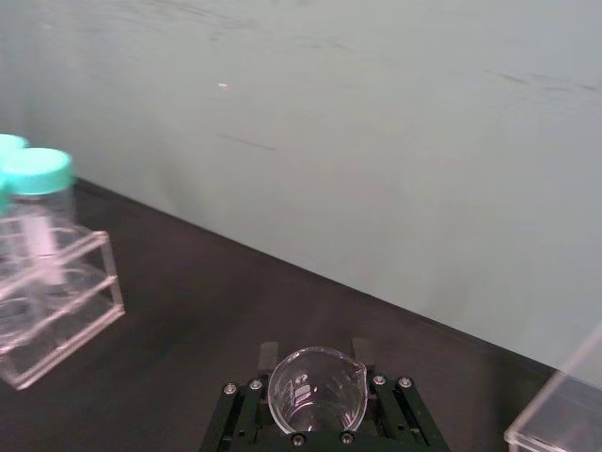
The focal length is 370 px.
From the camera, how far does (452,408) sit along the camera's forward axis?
24.7 centimetres

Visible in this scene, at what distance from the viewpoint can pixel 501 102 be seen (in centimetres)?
44.4

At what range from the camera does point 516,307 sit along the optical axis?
57.8 cm

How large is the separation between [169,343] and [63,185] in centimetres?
12.7

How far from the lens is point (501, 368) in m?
0.272

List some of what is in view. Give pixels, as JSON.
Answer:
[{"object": "small glass beaker", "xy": [317, 400]}]

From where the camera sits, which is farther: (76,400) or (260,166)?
(260,166)

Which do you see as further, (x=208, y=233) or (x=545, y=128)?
(x=545, y=128)

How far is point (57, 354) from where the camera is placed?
241 mm

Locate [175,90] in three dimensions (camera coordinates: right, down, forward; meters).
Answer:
(-0.219, -0.241, 0.653)

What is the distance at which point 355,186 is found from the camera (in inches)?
23.46

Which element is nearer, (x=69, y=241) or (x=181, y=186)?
(x=69, y=241)

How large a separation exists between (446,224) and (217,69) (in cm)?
43.6

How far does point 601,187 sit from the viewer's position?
1.449ft

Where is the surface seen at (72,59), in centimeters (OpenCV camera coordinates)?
(-44.2, -32.6, 71.7)

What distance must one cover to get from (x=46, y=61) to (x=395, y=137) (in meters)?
0.722

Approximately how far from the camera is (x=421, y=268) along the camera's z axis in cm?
62.0

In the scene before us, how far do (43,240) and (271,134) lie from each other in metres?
0.442
